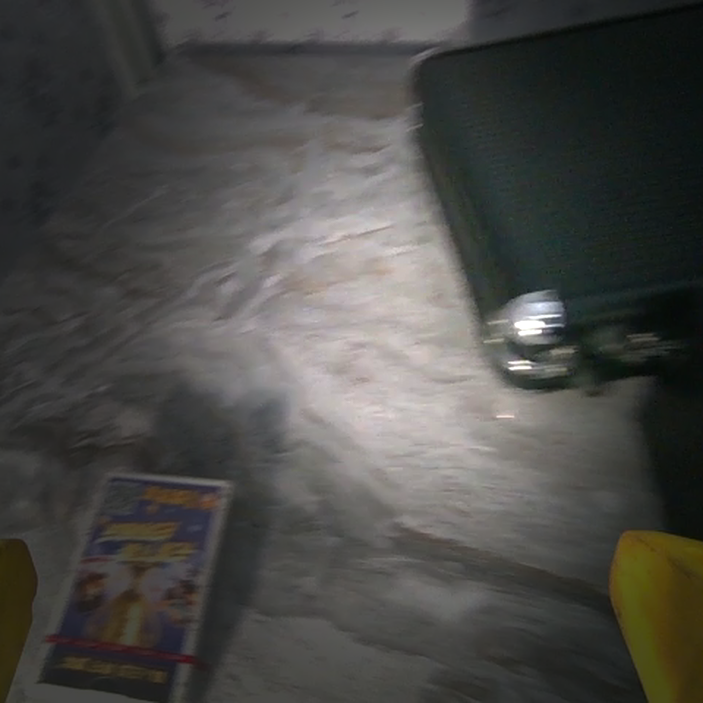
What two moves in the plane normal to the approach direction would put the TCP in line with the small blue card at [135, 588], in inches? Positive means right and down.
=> [-2.8, 4.3]
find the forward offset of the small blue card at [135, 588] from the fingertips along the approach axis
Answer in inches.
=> 3.7
